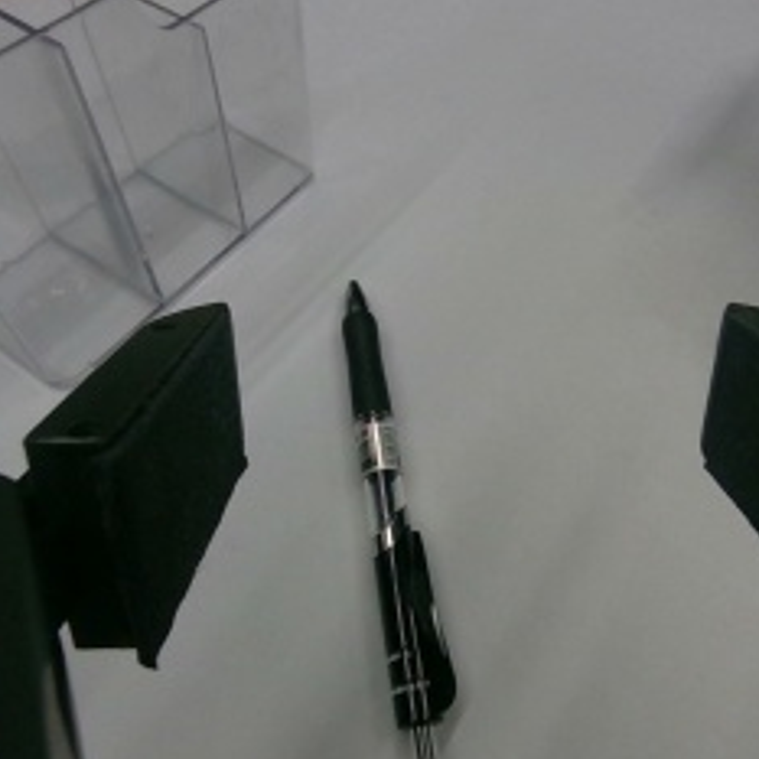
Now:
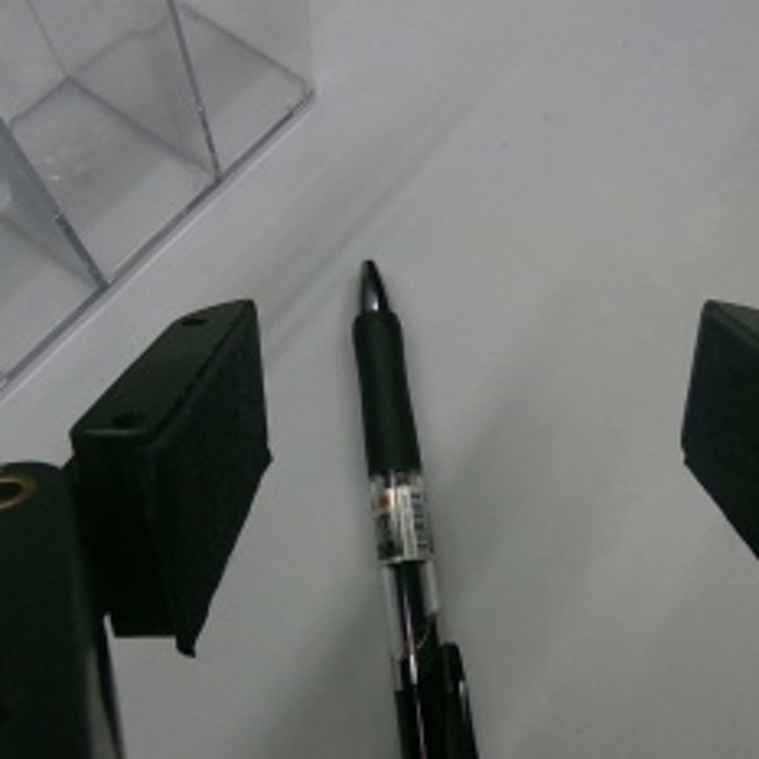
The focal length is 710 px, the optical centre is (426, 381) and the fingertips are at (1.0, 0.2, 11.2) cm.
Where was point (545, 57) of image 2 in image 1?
[485, 144]
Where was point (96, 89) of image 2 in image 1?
[158, 176]
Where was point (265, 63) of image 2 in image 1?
[277, 157]
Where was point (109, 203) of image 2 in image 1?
[165, 251]
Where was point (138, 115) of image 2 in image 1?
[188, 192]
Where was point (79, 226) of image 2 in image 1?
[150, 259]
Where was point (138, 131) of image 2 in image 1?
[187, 204]
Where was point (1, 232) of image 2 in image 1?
[90, 271]
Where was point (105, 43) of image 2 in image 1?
[169, 143]
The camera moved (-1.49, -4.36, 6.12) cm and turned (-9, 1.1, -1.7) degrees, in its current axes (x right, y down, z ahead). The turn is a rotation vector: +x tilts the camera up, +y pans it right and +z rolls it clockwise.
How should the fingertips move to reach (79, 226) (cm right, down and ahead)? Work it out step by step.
In image 1: (150, 259)
Lens distortion: small
With the camera's turn undone = (150, 259) rotated by (9, -1.1, 1.7) degrees = (128, 130)
Shift in y = 130 - 226 = -96 px
Pixels from centre = 130 - 381 = -251 px
Depth = (focal length * move down - pixels from centre * move ahead) / shift = (710 * (-4.36) - (-251) * 6.12) / (-96) = (-3095.6 - (-1536.12)) / (-96) = -1559.48 / (-96) = 16.2 cm
Right of the camera = (x - centre x) * depth / focal length = (79 - 426) * 16.2 / 710 = -7.9 cm
Down from the camera = (y - centre y) * depth / focal length = (226 - 381) * 16.2 / 710 = -3.5 cm
Offset = (right, down, depth) - fingertips = (-7.9, -3.5, 16.2) - (1.0, 0.2, 11.2) = (-8.9, -3.7, 5.0) cm
If I closed now, would that point be between the fingertips? no
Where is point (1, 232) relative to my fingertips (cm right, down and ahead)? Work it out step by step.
In image 1: (90, 271)
Lens distortion: small
With the camera's turn undone = (90, 271) rotated by (9, -1.1, 1.7) degrees = (65, 140)
Shift in y = 140 - 232 = -92 px
Pixels from centre = 140 - 381 = -241 px
Depth = (focal length * move down - pixels from centre * move ahead) / shift = (710 * (-4.36) - (-241) * 6.12) / (-92) = (-3095.6 - (-1474.92)) / (-92) = -1620.68 / (-92) = 17.6 cm
Right of the camera = (x - centre x) * depth / focal length = (1 - 426) * 17.6 / 710 = -10.5 cm
Down from the camera = (y - centre y) * depth / focal length = (232 - 381) * 17.6 / 710 = -3.7 cm
Offset = (right, down, depth) - fingertips = (-10.5, -3.7, 17.6) - (1.0, 0.2, 11.2) = (-11.5, -3.9, 6.4) cm
If I closed now, would that point be between the fingertips? no
